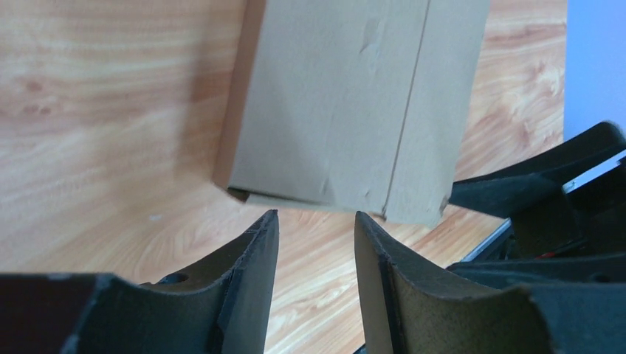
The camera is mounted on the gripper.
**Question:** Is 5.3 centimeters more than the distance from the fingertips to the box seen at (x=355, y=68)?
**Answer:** no

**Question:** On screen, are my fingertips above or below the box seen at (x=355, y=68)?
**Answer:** below

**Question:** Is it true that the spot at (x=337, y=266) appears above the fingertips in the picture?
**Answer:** no

